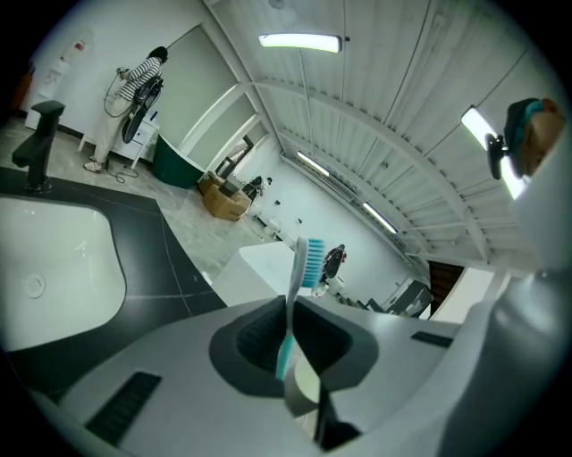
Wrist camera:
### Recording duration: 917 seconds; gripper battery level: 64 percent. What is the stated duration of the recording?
The stated recording duration is 917 seconds.

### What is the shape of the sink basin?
The basin is roughly rectangular with rounded corners.

### Tell me whether point (193, 215) is closer to the camera than the toothbrush at (298, 268). (yes/no)
No.

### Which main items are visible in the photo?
Toothbrush, gripper, sink, faucet, ceiling lights, people, cardboard box

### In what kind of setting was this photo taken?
It was taken in a large indoor room with a curved, ribbed ceiling.

